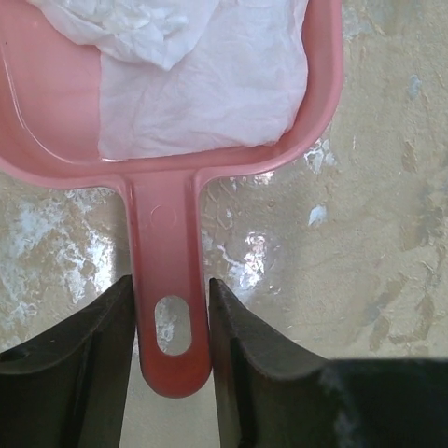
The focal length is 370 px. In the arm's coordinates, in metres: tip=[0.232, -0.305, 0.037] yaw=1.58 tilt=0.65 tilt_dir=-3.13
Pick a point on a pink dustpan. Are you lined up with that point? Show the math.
Pink dustpan: at (28, 102)
Spot straight below the gripper: (172, 287)
Offset right in the picture ~ -0.060 m
Offset up in the picture ~ 0.075 m
Picture right, in the arm's axes = (cos(yaw), sin(yaw)) = (cos(1.58), sin(1.58)) = (-0.009, 1.000)
Picture up, in the arm's axes = (-sin(yaw), cos(yaw)) = (-1.000, -0.009)
Move = offset right * picture right + offset up * picture up = -0.060 * (-0.009, 1.000) + 0.075 * (-1.000, -0.009) = (-0.074, -0.061) m
Target = tip + move = (0.232, -0.305) + (-0.074, -0.061) = (0.158, -0.366) m
Length of the move = sqrt((-0.074)**2 + (-0.061)**2) = 0.096 m
Lined up (within 0.02 m)? 0.096 >= 0.02, so no
